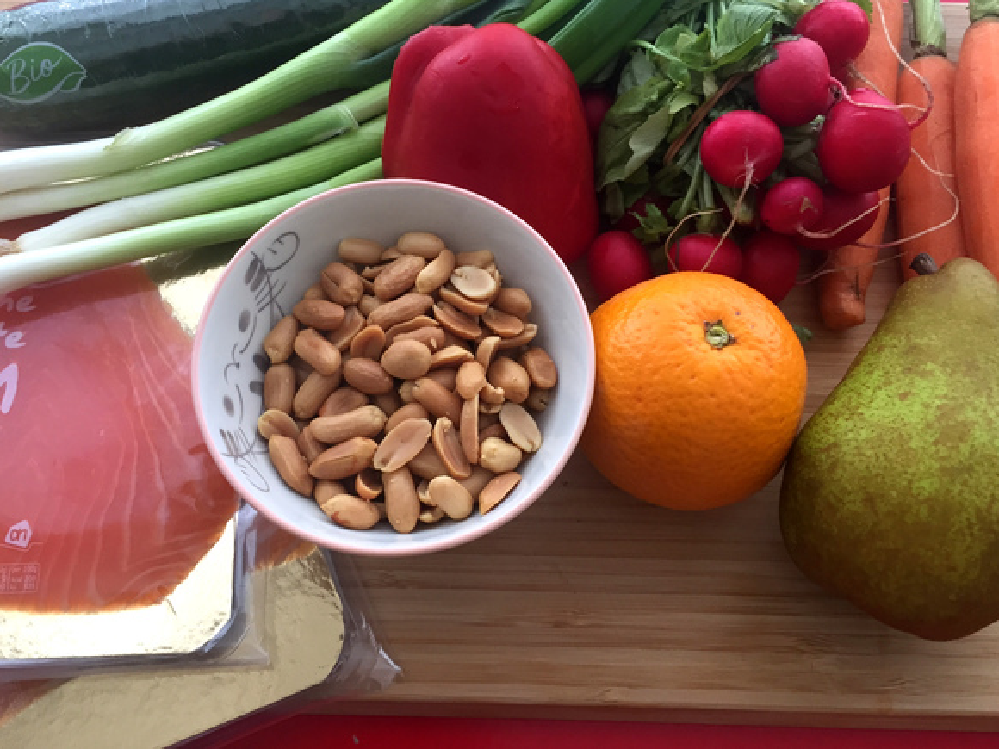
Query: Width of the bowl of peanuts at pixel x=391, y=369 greater than 9 inches? (yes/no)
Result: No.
Query: What's the distance between the green pear at pixel x=930, y=465 and the spring onion at pixel x=90, y=253 in inches?
Result: 11.2 inches.
Query: Is the spring onion at pixel x=90, y=253 or the bowl of peanuts at pixel x=391, y=369 the nearer one?
Result: The bowl of peanuts.
Query: Quick one: the carrot at pixel x=930, y=135 or the green pear at pixel x=930, y=465, which is farther out from the camera?
Result: The carrot.
Query: Depth reading at the white ceramic bowl at pixel x=298, y=269 in inches?
Result: 12.0 inches.
Query: Looking at the picture, what's the actual width of the white ceramic bowl at pixel x=298, y=269 in inches?
Result: 4.7 inches.
